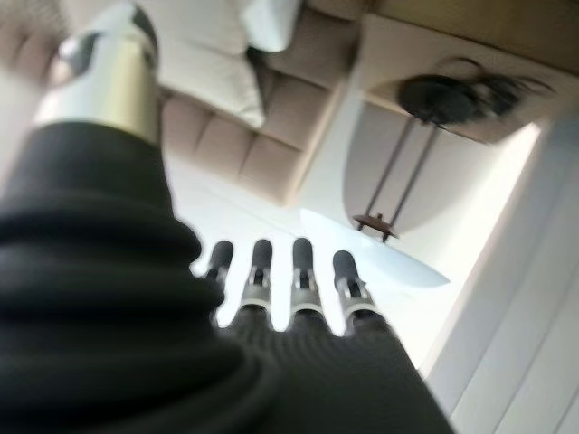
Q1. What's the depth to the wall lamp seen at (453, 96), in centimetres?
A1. 63.6 centimetres.

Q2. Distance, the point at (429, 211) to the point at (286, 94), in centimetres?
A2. 59.0 centimetres.

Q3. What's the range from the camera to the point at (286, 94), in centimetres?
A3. 84.7 centimetres.

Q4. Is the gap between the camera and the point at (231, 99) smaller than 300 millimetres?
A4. No.

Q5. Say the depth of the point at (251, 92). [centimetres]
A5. 80.3 centimetres.

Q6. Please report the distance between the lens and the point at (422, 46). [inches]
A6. 22.5 inches.

